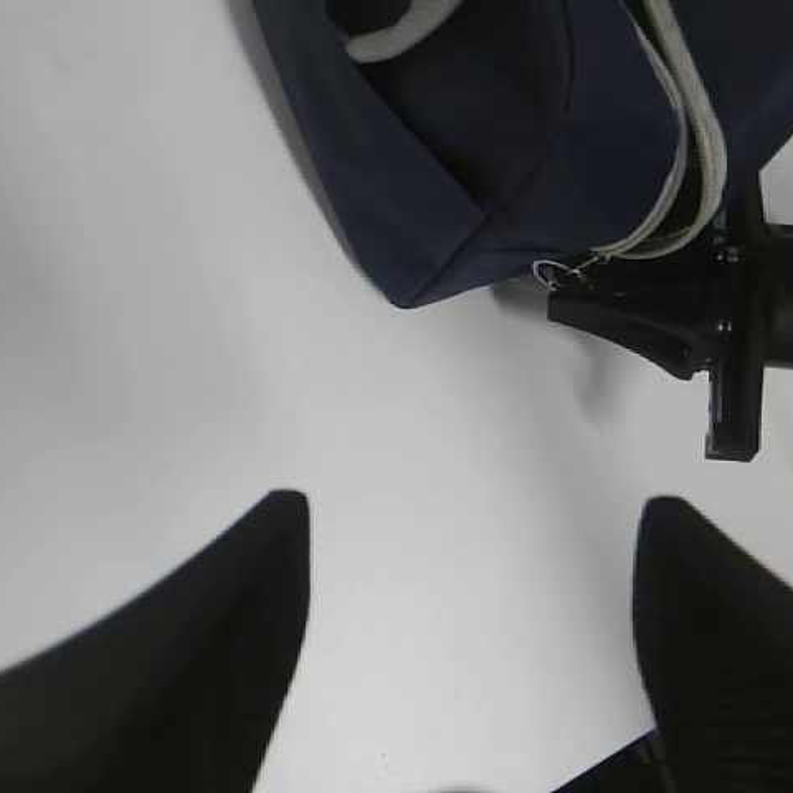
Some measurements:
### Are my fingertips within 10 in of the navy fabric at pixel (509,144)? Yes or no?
yes

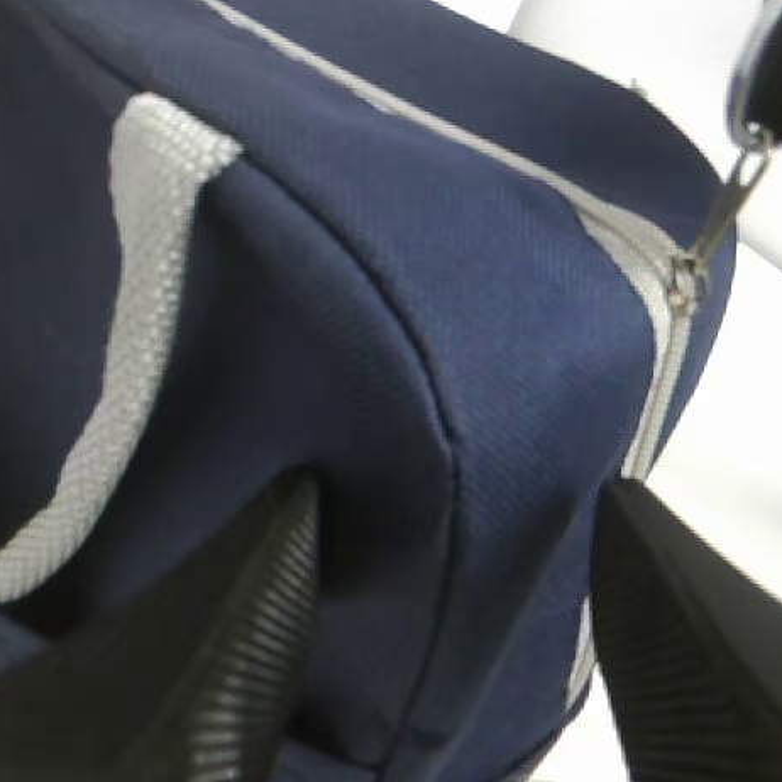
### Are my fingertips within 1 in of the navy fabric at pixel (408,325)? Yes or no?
no

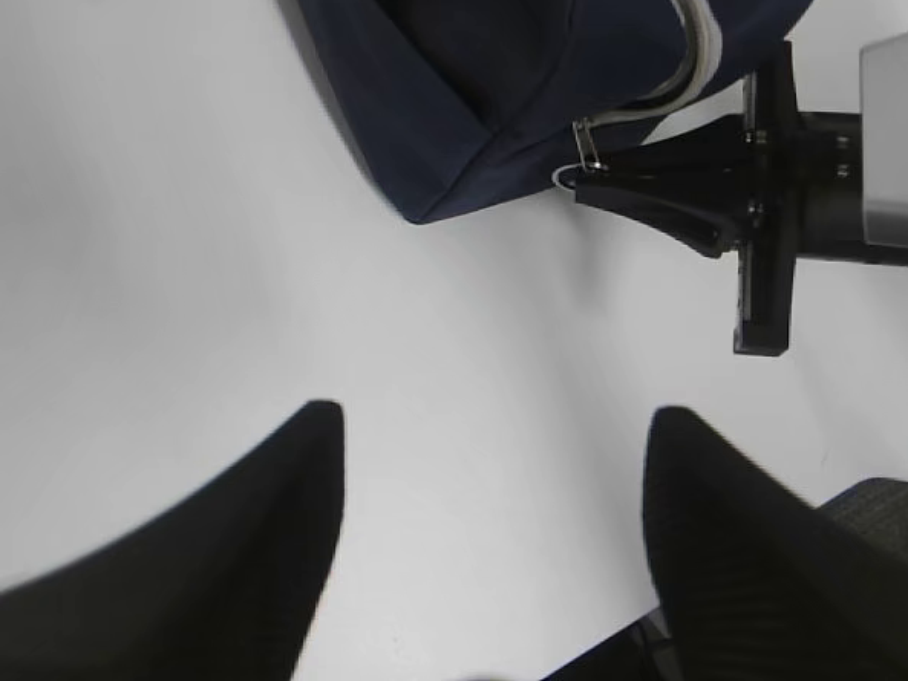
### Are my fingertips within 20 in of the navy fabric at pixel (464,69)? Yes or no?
yes

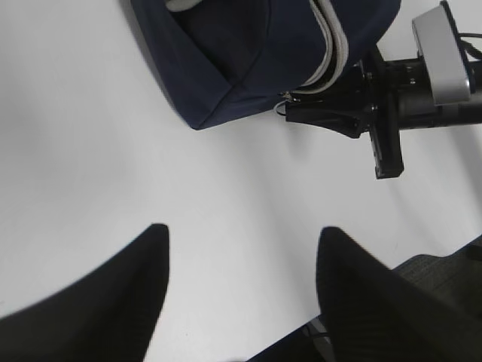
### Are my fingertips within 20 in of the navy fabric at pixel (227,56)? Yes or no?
yes

